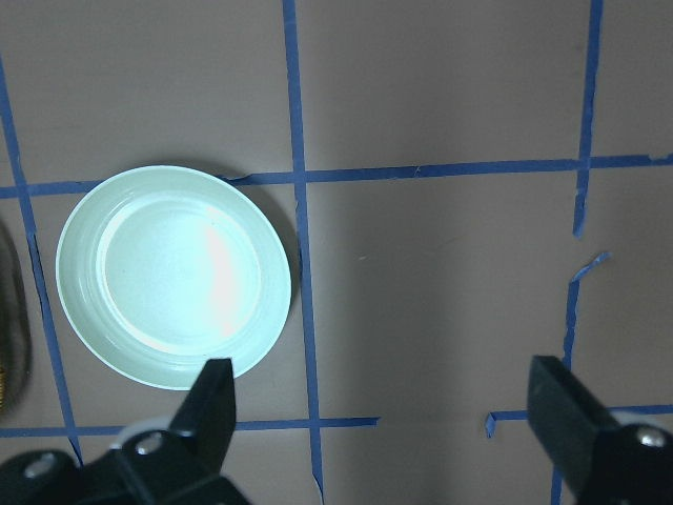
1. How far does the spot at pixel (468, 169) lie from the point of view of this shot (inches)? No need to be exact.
about 16 in
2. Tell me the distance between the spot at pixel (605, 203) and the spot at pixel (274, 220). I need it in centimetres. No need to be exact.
about 28 cm
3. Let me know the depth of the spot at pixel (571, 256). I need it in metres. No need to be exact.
about 0.43 m
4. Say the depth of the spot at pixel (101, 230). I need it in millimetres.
about 416 mm
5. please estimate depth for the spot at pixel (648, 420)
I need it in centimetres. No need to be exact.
about 46 cm
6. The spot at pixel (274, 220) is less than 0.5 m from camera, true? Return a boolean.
true
